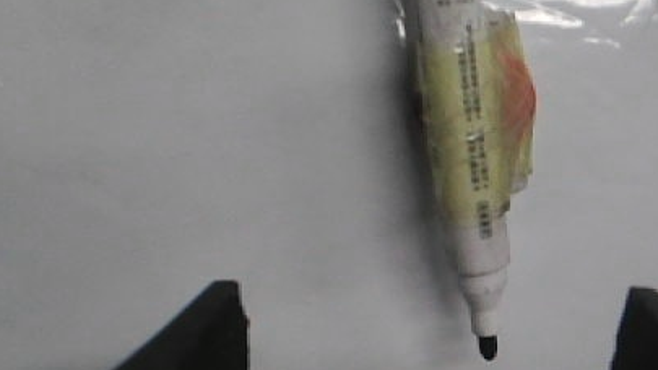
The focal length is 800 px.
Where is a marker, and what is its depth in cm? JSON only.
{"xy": [458, 73], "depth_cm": 18.0}
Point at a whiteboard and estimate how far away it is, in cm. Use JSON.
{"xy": [160, 106], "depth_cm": 20.0}
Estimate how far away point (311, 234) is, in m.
0.211
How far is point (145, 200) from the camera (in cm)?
20.5
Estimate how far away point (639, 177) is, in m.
0.216
